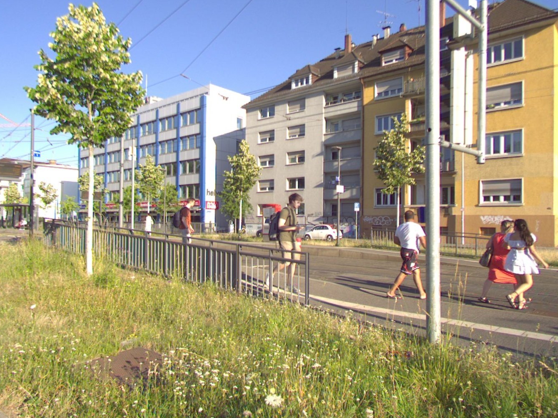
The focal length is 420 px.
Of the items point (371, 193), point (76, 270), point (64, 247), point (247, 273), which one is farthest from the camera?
point (371, 193)

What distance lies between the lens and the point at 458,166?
32467mm

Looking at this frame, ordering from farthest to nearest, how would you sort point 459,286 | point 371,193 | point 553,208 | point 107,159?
point 107,159 > point 371,193 > point 553,208 > point 459,286

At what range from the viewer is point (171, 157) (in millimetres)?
58619

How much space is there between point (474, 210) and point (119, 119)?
29097mm

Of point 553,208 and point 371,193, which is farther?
point 371,193

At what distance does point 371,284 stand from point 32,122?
39.8 feet

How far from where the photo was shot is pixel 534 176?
29456 millimetres

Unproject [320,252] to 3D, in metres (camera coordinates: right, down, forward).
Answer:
(1.66, 1.73, 17.04)

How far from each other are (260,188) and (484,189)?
2404 cm

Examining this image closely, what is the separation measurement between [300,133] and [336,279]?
35930mm

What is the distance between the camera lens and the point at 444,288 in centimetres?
913

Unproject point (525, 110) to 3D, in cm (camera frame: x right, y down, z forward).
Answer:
(1681, -660, 2976)

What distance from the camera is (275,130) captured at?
46.9 metres

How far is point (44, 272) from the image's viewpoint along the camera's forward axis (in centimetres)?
878

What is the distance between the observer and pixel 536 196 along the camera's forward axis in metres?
29.3

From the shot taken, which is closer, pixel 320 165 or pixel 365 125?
pixel 365 125

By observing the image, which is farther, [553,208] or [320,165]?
[320,165]

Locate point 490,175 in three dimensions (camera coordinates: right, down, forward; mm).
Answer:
(15194, -2352, 31090)

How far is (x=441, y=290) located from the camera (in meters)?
9.01

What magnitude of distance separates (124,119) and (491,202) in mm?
29331

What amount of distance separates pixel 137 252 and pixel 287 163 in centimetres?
3762

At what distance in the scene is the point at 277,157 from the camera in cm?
4650
